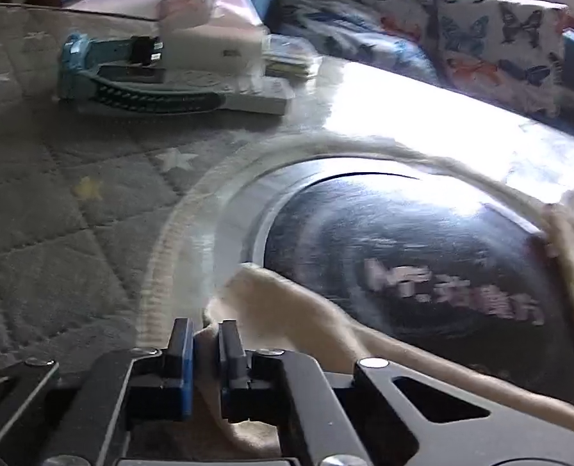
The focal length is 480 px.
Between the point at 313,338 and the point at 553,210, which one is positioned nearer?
the point at 313,338

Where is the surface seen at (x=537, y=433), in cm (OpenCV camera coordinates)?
(4.3, 3.3, 6.7)

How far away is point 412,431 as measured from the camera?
7.4cm

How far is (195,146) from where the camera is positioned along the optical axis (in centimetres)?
30.2

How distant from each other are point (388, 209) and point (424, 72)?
4.845 feet

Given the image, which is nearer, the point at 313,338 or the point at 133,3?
the point at 313,338

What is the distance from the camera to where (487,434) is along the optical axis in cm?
6.9

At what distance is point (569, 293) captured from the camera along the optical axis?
27.9cm

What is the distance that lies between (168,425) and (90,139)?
0.658 ft

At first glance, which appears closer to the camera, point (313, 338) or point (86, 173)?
point (313, 338)

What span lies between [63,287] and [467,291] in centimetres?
21.1

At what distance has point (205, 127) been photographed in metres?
0.325

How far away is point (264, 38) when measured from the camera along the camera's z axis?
366mm

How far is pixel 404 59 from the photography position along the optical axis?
1.576 metres

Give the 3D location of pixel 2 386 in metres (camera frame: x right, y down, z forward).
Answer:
(-0.056, 0.032, 0.080)

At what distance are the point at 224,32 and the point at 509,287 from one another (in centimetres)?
28.0

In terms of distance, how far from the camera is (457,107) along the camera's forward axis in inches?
19.51
